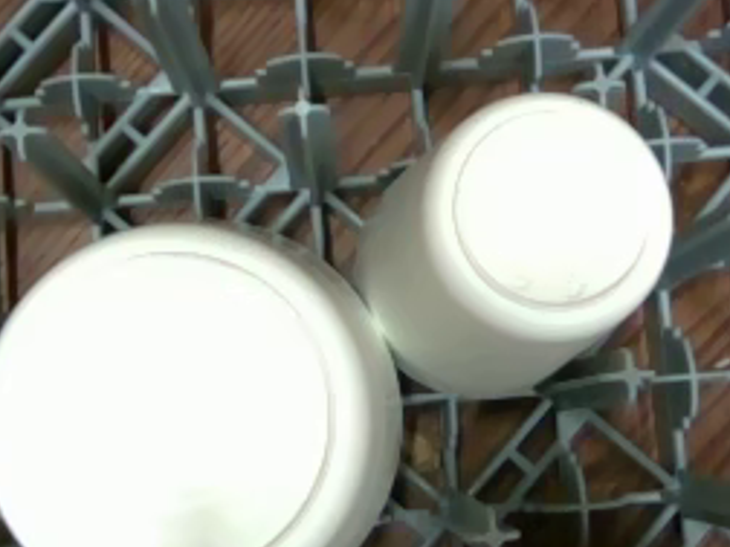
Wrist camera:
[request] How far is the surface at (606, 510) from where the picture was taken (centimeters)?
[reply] The depth is 30.9 cm.
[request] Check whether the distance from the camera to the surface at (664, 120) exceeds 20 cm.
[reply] yes
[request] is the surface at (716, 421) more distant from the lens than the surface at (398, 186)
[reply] yes
